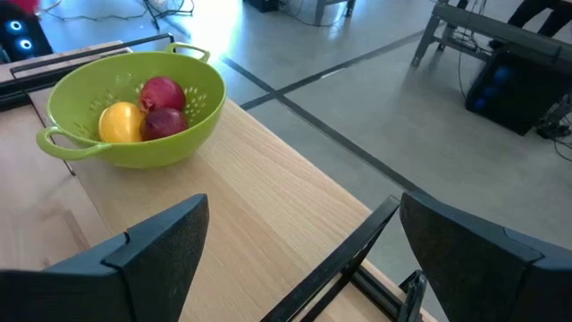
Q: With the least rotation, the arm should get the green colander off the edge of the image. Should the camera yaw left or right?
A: right
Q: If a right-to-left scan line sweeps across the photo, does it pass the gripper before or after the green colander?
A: before
